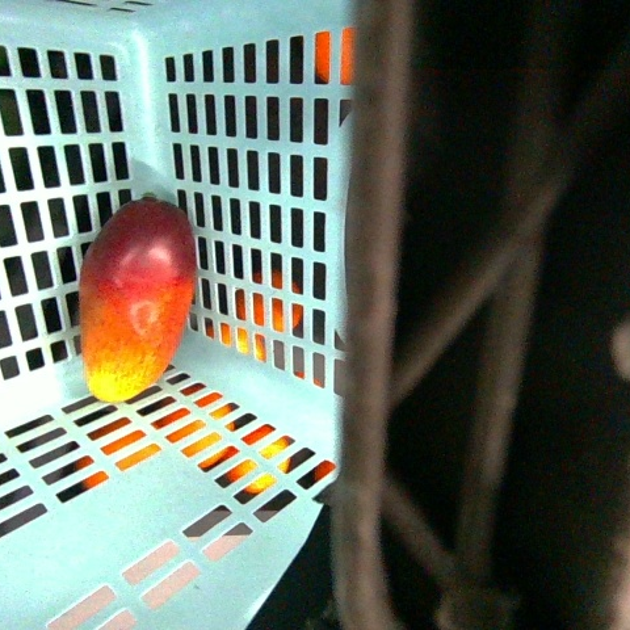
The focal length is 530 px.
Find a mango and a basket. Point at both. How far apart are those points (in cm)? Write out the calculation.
Mango: at (135, 301), depth ≈ 27.8 cm
Basket: at (8, 198), depth ≈ 25.3 cm
Offset across the image ≈ 7.2 cm
Depth offset = 27.8 − 25.3 = 2.5 cm
Total distance = √(offset across the image² + depth offset²) = √(7.2² + 2.5²) = 7.6 cm
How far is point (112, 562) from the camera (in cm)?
21.3
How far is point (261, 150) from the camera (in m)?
0.266
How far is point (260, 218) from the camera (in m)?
0.279
